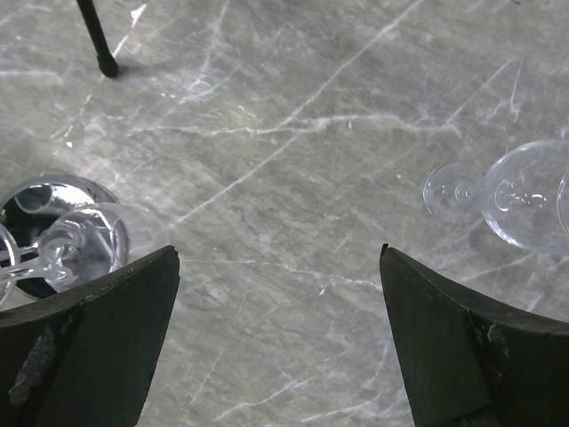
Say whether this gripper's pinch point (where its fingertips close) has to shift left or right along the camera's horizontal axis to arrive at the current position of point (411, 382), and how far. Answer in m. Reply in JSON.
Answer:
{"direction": "right", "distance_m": 0.044}

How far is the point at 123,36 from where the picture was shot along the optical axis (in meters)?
0.380

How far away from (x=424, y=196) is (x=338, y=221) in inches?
3.87

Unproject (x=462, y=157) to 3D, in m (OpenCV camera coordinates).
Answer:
(0.186, -0.059, 0.377)

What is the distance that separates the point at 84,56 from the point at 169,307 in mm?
369

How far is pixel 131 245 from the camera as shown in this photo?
0.397m

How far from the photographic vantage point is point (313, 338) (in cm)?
39.8

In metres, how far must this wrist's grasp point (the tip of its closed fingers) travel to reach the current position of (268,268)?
0.250

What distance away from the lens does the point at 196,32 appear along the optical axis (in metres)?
0.376

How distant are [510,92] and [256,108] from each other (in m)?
0.273

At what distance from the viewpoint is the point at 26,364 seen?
0.212ft

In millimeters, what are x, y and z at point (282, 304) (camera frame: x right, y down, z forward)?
(-10, 105, 396)

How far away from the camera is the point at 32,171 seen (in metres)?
0.395

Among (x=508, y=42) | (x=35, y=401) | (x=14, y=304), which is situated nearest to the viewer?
(x=35, y=401)

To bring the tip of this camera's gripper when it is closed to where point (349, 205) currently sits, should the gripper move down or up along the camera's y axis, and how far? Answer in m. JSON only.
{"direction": "up", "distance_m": 0.025}

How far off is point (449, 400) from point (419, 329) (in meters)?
0.022

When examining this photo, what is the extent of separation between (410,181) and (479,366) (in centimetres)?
33.0

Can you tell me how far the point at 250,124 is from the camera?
38.2 cm

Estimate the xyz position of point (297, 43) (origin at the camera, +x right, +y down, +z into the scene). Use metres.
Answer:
(0.007, -0.181, 0.374)

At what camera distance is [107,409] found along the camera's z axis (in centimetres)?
9.3

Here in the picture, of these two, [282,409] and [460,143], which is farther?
[282,409]

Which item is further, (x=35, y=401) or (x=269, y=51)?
(x=269, y=51)

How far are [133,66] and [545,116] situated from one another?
0.450 m

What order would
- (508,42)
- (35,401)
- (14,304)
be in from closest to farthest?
(35,401) → (508,42) → (14,304)

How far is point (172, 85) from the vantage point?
38.2cm

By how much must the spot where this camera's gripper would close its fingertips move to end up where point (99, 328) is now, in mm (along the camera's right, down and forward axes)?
(-44, 11, -61)

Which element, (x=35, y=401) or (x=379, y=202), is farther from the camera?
(x=379, y=202)
